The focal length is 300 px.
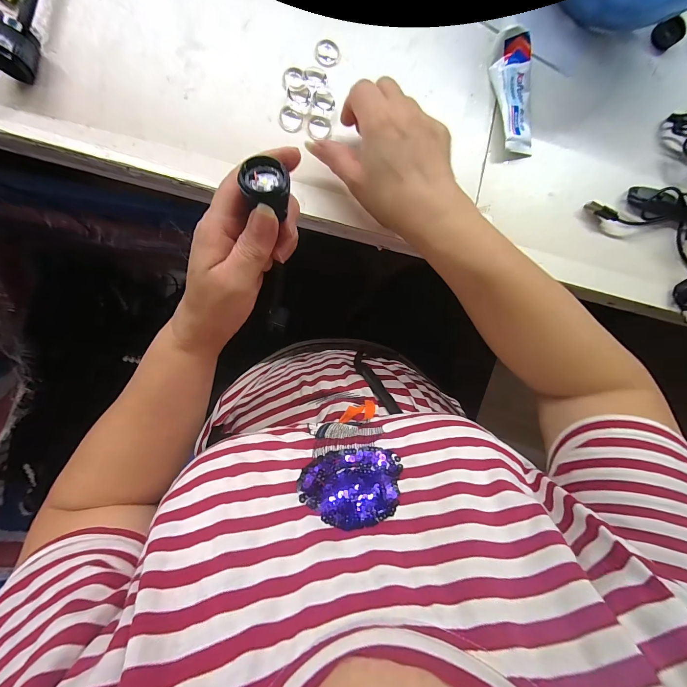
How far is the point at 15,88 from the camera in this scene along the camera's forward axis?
9.60 inches

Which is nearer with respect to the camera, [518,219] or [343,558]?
[343,558]

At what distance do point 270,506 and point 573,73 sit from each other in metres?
0.50

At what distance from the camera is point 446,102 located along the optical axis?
0.951 feet

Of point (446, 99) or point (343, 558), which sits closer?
point (343, 558)

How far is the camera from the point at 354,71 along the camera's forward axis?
0.911 ft

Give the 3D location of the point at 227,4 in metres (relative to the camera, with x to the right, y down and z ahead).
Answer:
(-0.102, -0.298, 0.265)

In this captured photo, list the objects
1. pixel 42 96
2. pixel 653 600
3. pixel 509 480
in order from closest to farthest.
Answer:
pixel 653 600, pixel 509 480, pixel 42 96

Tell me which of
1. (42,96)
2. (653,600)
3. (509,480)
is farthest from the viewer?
(42,96)

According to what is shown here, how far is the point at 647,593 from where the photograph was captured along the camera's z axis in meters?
0.14

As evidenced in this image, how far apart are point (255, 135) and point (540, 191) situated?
28.2 cm

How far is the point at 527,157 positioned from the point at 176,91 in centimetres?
33.3

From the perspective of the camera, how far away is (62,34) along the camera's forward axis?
0.25 m

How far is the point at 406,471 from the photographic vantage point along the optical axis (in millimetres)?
212

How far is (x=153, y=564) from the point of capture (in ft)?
0.52

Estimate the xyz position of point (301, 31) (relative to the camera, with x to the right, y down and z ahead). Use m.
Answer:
(-0.037, -0.283, 0.272)

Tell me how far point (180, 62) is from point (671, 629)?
0.48 metres

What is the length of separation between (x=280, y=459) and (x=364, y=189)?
210 mm

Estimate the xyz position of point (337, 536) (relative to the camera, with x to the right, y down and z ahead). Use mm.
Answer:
(-4, 116, 181)

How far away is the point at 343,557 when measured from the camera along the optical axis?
17.1 cm

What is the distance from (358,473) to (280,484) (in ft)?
0.18

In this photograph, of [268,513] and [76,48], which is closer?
[268,513]

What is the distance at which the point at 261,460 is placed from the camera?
21.4 centimetres
